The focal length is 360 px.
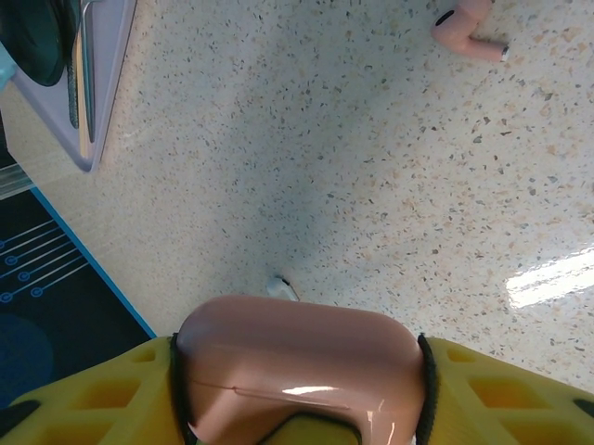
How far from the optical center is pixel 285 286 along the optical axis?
31.5 cm

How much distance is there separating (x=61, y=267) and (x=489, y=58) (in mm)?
764

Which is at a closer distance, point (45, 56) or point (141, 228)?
point (45, 56)

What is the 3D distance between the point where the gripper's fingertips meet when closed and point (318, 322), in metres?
0.019

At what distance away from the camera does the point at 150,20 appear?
0.869 ft

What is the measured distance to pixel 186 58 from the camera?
0.859ft

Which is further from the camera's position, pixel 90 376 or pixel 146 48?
pixel 146 48

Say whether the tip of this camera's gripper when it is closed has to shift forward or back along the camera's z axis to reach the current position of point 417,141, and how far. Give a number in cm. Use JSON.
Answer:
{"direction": "forward", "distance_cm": 9.6}

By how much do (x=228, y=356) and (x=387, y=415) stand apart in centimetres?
3.5

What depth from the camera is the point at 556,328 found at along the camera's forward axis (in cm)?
19.1

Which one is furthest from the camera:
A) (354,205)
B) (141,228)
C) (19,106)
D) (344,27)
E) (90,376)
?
(19,106)

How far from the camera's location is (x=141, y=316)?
2.081 feet

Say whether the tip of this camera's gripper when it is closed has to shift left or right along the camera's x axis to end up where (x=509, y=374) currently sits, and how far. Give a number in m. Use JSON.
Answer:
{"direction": "right", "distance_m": 0.040}

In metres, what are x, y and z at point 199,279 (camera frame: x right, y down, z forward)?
(-0.115, 0.062, 0.423)

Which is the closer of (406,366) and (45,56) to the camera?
(406,366)

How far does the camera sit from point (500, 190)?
0.574ft

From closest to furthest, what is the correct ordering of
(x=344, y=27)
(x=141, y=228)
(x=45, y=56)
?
(x=344, y=27) < (x=45, y=56) < (x=141, y=228)

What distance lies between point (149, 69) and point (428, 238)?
0.252 metres

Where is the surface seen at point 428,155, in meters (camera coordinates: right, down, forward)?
(0.068, -0.037, 0.188)

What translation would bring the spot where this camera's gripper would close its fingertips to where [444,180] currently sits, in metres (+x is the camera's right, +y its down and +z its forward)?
(0.075, -0.059, 0.097)

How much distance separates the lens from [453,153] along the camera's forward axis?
0.592ft

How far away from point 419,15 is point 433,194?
0.087 metres

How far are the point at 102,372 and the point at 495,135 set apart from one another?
0.174m

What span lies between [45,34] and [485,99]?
386 mm

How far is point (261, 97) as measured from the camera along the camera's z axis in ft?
0.779

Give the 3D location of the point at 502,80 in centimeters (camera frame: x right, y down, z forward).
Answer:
(8.7, -6.2, 15.3)

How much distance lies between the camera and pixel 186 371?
7.8 cm
